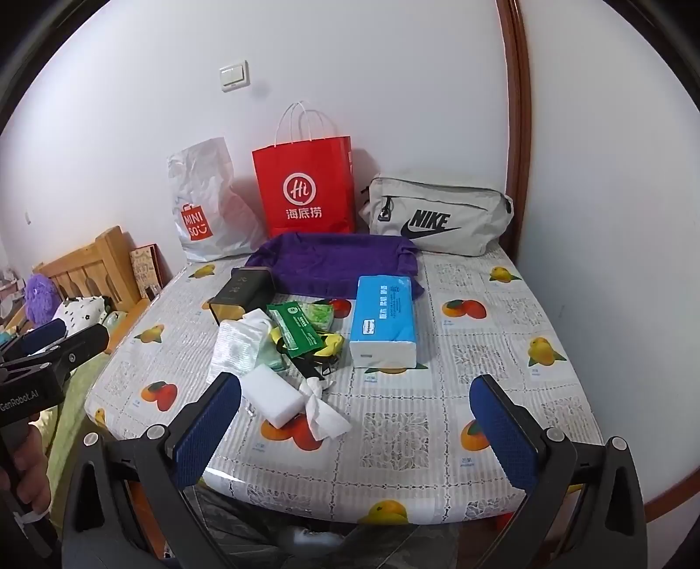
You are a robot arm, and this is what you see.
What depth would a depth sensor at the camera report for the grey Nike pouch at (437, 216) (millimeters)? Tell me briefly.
Around 591mm.
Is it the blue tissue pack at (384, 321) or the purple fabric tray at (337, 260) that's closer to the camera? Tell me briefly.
The blue tissue pack is closer.
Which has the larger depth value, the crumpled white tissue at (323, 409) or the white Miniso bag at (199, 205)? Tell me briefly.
The white Miniso bag is the farther one.
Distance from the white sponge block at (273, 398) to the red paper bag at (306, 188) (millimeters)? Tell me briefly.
approx 501mm
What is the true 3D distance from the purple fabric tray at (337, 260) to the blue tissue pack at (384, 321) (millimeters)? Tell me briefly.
Straight line: 296mm.
